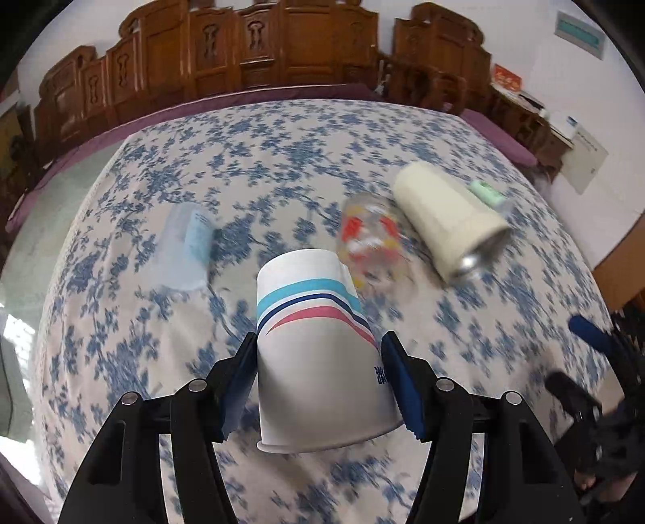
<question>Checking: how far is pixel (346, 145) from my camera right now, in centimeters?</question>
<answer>approx. 38.5 cm</answer>
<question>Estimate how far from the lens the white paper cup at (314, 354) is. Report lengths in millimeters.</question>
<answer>approx. 88 mm</answer>
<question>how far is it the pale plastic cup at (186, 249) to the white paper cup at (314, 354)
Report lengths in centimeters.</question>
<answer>approx. 16.2 cm</answer>
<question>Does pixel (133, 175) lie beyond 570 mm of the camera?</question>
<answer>no</answer>
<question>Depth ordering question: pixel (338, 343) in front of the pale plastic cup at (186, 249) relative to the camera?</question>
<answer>yes</answer>
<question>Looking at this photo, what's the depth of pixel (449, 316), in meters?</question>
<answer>approx. 0.226 m</answer>
